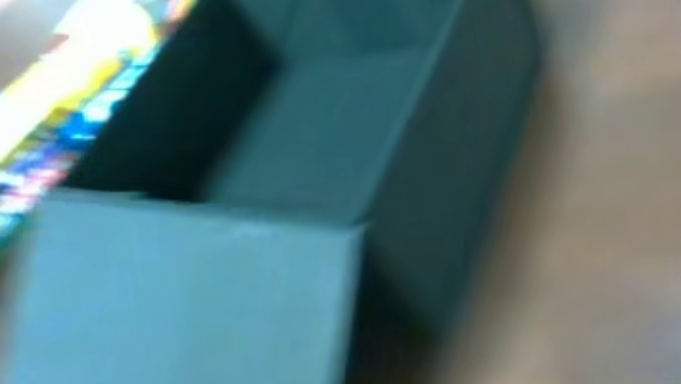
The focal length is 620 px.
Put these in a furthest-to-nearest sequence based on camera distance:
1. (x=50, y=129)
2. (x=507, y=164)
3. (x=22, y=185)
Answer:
(x=50, y=129), (x=22, y=185), (x=507, y=164)

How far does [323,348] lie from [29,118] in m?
0.434

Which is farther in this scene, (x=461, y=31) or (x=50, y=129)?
(x=50, y=129)

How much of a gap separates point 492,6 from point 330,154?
0.402 feet

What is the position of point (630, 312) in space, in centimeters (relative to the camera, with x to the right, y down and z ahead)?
(10.5, 4.4, 22.4)

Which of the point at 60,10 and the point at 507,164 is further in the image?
the point at 60,10

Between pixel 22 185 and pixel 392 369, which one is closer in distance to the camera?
pixel 392 369

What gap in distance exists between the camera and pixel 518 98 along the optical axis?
0.305m

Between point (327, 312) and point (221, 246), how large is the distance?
5.6 cm

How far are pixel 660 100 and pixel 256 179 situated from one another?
21.7 cm

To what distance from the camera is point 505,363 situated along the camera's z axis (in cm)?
23.3

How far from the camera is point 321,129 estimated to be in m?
0.374

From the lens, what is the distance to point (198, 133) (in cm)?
38.7

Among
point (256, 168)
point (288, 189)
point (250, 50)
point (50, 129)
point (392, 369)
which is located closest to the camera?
point (392, 369)

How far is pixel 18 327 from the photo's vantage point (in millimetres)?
285

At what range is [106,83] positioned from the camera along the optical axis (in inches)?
19.67

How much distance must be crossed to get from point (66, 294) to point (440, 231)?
166mm

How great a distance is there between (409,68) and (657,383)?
0.746ft

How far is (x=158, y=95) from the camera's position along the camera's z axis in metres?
0.364

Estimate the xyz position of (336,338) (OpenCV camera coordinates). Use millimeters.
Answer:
(-1, 46, 194)

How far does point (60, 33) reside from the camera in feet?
2.333

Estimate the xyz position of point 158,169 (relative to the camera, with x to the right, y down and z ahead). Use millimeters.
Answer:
(-107, -13, 365)

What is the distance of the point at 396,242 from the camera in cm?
22.1
